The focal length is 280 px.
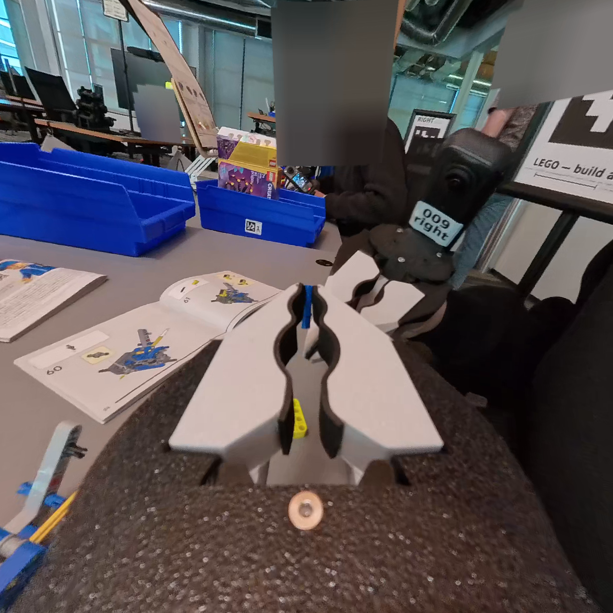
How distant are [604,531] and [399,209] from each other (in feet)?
2.808

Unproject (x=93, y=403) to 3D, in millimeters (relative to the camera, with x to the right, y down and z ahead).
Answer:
(-153, 70, 199)

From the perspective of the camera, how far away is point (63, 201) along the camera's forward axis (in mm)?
381

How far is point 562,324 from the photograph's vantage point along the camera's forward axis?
0.284 m

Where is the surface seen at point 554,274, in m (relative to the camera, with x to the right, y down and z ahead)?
(2.177, -0.276, 2.466)

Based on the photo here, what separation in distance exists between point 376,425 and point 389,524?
23mm

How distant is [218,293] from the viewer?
1.122ft

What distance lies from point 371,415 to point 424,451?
0.046 feet

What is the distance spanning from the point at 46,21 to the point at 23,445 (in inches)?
327.01

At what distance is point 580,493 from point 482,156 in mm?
198

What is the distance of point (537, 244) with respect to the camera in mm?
2748

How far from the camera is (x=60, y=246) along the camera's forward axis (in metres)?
0.414

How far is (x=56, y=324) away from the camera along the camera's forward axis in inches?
10.61

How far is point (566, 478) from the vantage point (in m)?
0.154

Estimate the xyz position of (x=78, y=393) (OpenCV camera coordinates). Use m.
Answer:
(-0.167, 0.064, 0.204)

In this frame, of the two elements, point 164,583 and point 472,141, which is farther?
point 472,141

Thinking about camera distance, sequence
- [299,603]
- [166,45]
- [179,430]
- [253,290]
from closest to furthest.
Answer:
[299,603] < [179,430] < [253,290] < [166,45]

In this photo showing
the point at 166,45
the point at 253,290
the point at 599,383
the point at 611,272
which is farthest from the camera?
the point at 166,45

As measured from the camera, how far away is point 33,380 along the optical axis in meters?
0.210

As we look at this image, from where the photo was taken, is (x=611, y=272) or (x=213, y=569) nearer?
(x=213, y=569)

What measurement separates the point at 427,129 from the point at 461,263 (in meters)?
0.758

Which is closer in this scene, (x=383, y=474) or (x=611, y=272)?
(x=383, y=474)

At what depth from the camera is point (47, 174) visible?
1.183 ft
